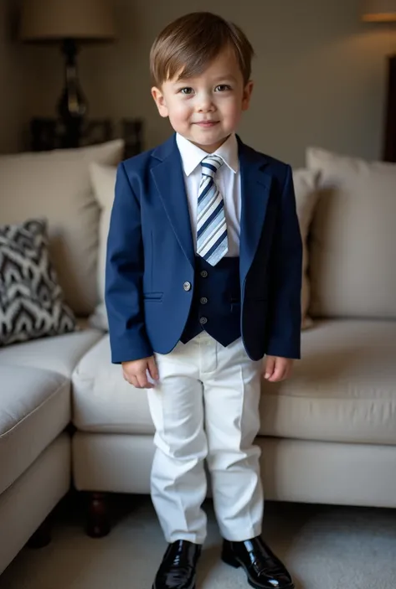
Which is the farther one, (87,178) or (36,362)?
(87,178)

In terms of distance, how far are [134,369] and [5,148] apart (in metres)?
1.78

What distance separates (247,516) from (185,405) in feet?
0.96

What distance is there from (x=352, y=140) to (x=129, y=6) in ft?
3.94

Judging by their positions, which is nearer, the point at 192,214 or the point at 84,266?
the point at 192,214

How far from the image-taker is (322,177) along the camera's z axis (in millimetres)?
2082

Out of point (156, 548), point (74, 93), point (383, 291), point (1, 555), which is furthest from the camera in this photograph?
point (74, 93)

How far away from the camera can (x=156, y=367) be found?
150 centimetres

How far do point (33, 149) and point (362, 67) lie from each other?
1549 mm

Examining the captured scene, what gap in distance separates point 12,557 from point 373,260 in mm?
1226

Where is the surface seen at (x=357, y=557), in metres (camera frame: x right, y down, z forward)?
(0.37, 0.61, 1.65)

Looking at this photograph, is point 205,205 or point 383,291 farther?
point 383,291

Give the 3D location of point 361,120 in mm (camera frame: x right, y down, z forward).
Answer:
(764, -815, 3313)

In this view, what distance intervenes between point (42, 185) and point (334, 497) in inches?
48.1

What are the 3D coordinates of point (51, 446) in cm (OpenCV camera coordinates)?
(-34, 35, 163)

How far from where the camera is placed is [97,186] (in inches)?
83.2

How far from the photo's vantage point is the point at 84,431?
5.60 feet

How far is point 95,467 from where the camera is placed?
170 centimetres

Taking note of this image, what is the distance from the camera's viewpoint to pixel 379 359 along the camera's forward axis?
172cm

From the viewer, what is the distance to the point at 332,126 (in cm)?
332

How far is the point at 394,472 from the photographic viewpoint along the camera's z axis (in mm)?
1613

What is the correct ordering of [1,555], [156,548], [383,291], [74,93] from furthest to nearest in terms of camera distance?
[74,93], [383,291], [156,548], [1,555]

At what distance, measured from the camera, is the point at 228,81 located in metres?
1.35
